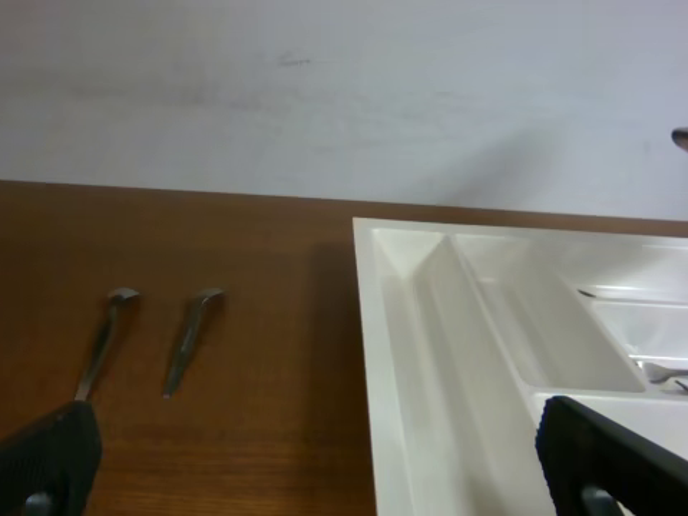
> The spot at [465, 274] — depth, in cm? Tell me briefly.
39.5 cm, roughly.
> So how far away from us is the spot at [354, 162] in this picture, in cm? Tell me briefly.
I'd say 60.7 cm.
> How far off is the spot at [465, 274] from the spot at [195, 492], in cm? Tell me briefly.
Around 25.9 cm.
> In this picture, how far from the camera is the spot at [546, 293], in cm? Tell me briefly.
I'd say 41.5 cm.
> how much behind the spot at [195, 492] is the spot at [92, 189]
Measure in cm. Tell me briefly.
33.3 cm.
